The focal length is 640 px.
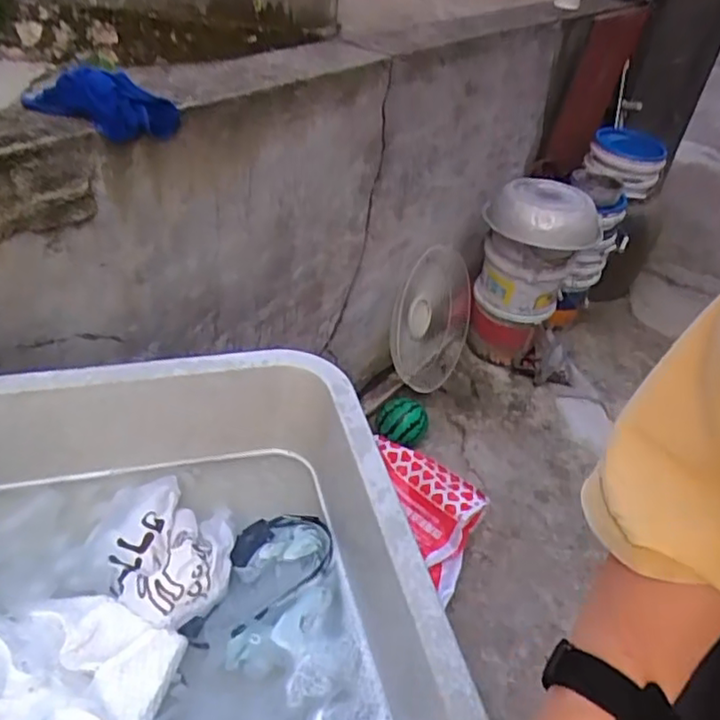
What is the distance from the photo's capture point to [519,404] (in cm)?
219.7

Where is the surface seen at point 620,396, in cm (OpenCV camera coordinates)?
(86.4, 12.3, 214.1)

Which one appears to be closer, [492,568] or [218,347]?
[218,347]

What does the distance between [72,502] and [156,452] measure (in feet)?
0.365

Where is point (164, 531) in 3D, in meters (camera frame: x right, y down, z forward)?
(-0.226, 0.197, 0.742)

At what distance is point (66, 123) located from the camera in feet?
3.037

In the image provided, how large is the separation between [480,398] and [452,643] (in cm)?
174.1

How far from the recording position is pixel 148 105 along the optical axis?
3.121 feet

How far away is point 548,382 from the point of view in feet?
7.514

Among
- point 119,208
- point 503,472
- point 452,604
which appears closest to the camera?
point 119,208

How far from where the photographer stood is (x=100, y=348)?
41.65 inches

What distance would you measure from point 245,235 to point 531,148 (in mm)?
1677

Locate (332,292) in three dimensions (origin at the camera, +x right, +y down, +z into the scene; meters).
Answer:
(-0.074, -0.176, 1.693)

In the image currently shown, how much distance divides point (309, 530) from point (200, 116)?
0.673 metres

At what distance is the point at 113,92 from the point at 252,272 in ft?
1.625

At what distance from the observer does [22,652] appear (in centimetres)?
62.3

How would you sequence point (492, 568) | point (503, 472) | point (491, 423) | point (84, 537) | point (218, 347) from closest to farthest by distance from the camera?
point (84, 537) < point (218, 347) < point (492, 568) < point (503, 472) < point (491, 423)

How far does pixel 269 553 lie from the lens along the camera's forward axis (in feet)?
2.439

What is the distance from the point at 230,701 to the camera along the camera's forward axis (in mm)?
615

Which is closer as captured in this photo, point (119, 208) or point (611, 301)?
point (119, 208)

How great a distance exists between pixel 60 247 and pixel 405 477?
106.7 centimetres

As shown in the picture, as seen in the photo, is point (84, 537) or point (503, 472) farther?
point (503, 472)

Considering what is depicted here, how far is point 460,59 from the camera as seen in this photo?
1.974 metres
